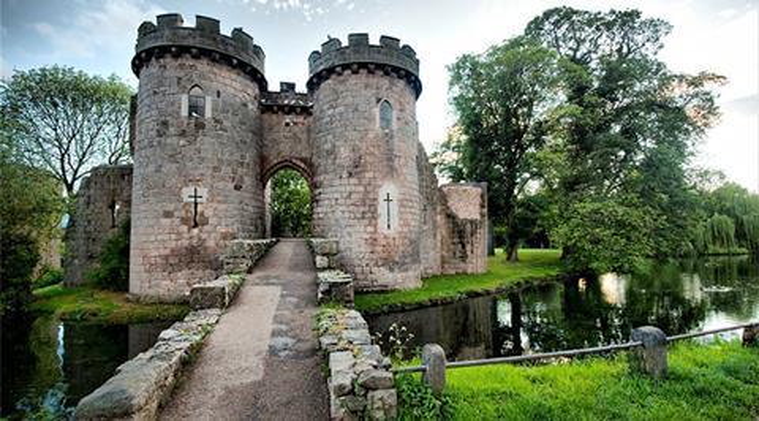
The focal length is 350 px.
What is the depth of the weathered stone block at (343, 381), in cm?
334.5
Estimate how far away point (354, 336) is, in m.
4.668
